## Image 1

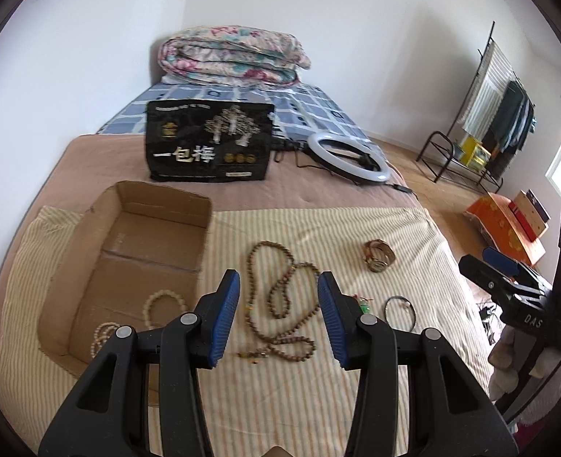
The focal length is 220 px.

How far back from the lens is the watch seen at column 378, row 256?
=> about 37.7 cm
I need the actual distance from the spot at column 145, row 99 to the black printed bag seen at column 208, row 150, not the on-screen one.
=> about 64.3 cm
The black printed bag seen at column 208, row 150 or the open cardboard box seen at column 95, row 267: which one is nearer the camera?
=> the open cardboard box
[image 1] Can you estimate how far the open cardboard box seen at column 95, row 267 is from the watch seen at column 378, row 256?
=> about 45.7 cm
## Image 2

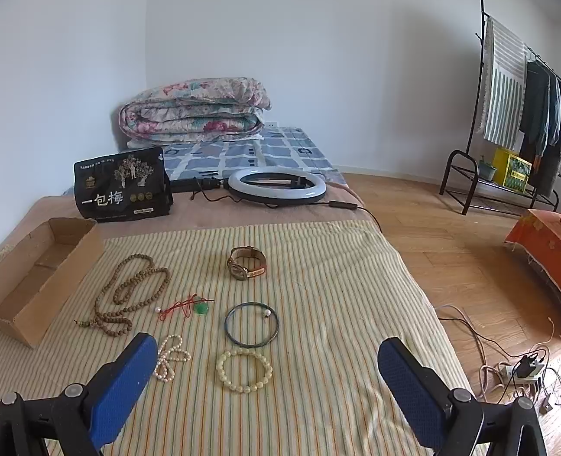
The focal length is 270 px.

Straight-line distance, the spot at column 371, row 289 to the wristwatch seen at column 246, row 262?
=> about 20.3 cm
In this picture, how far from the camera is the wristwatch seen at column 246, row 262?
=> about 42.6 cm
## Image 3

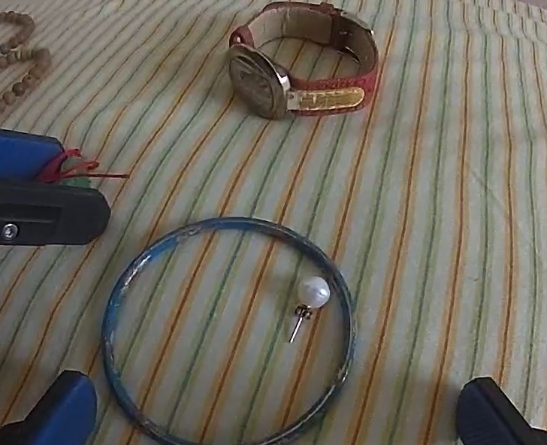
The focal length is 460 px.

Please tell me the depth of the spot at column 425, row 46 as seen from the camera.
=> about 20.0 cm
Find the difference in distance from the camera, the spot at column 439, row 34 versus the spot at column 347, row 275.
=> about 7.4 cm
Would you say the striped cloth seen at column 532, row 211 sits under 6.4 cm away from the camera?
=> no
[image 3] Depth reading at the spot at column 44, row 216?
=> about 12.0 cm
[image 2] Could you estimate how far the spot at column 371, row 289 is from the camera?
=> about 39.0 cm
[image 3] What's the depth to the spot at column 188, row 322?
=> about 12.5 cm
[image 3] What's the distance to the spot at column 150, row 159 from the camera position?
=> about 16.0 cm
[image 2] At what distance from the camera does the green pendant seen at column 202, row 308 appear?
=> about 33.7 cm
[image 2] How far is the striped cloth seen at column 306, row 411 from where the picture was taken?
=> about 22.5 cm
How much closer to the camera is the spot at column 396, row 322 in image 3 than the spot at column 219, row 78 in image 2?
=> 100.8 cm
